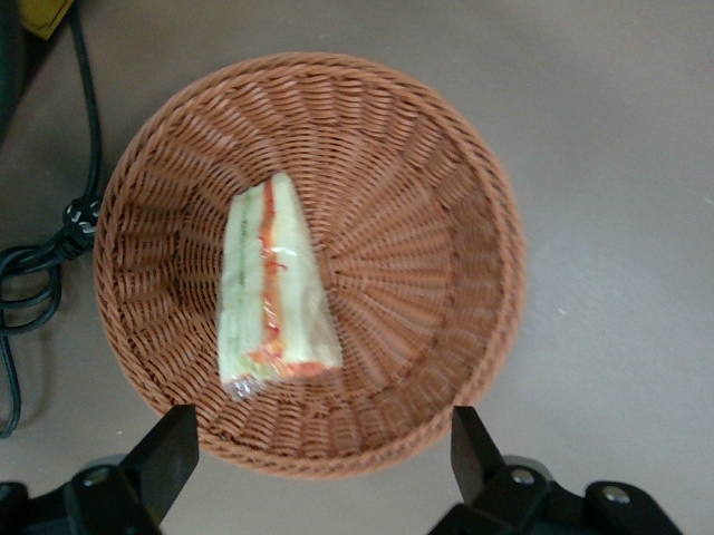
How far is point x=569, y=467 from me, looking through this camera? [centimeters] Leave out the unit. 36.7
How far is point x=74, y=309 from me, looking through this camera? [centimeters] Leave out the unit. 35.6
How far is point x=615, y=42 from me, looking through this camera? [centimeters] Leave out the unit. 32.4
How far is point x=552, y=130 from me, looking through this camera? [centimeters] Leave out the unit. 33.3
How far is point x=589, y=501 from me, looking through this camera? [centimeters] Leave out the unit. 9.5
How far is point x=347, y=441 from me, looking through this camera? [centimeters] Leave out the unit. 32.2
